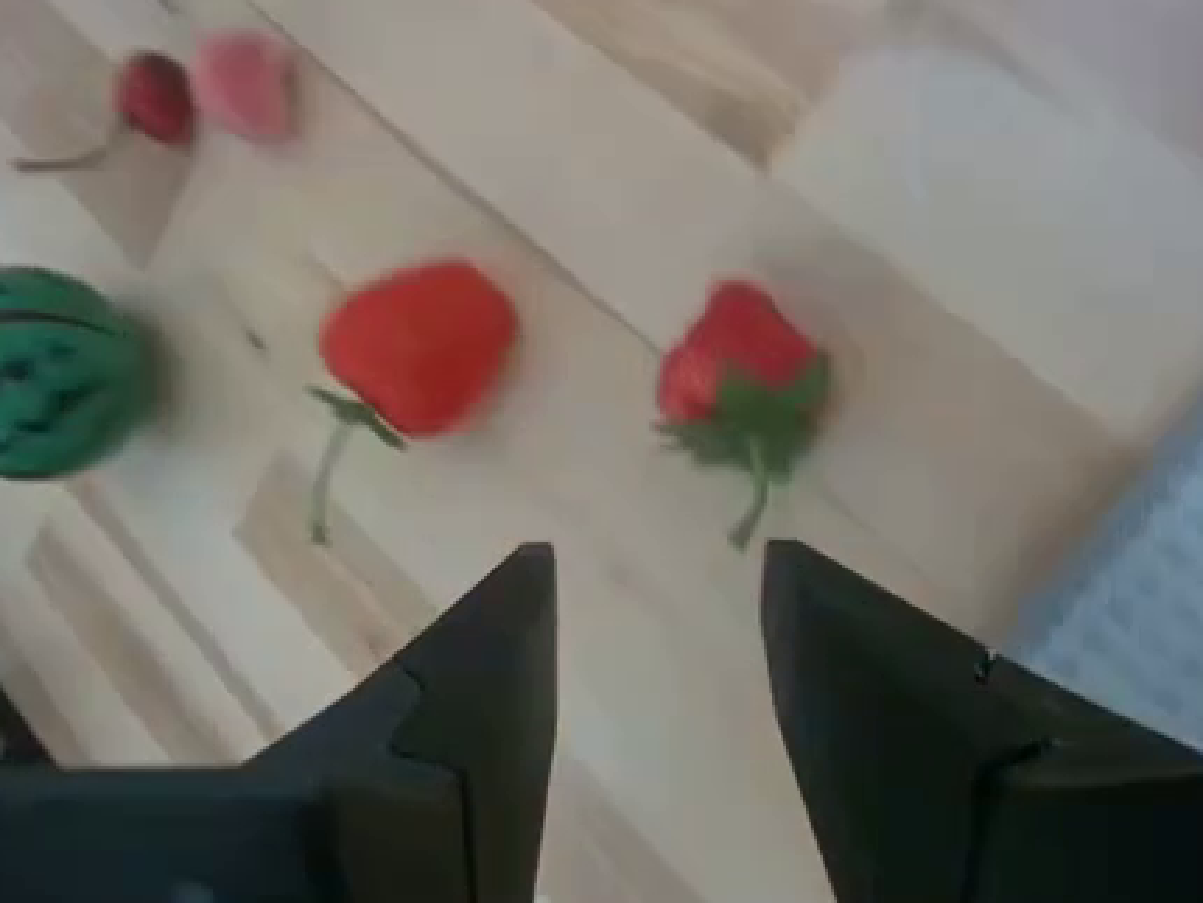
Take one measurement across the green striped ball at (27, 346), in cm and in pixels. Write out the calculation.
Physical span ≈ 5.8 cm
Endpoints: (27, 269), (27, 476)
Apparent span = 476 - 269 = 207 px
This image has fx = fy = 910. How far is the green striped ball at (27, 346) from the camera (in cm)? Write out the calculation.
Depth = focal length · physical span / apparent span = 910 · 5.8 / 207 = 25.5 cm
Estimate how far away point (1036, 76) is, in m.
0.163
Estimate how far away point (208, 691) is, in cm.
29.1
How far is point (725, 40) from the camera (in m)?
0.189
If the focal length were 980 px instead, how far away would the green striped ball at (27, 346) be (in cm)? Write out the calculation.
Depth = focal length · physical span / apparent span = 980 · 5.8 / 207 = 27.5 cm
